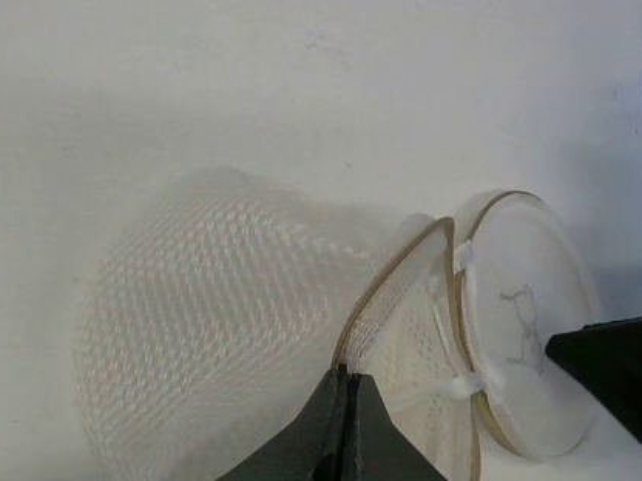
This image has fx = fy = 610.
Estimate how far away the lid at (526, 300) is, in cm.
38.0
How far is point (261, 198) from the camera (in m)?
0.287
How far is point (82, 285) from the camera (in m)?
0.240
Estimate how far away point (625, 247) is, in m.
0.455
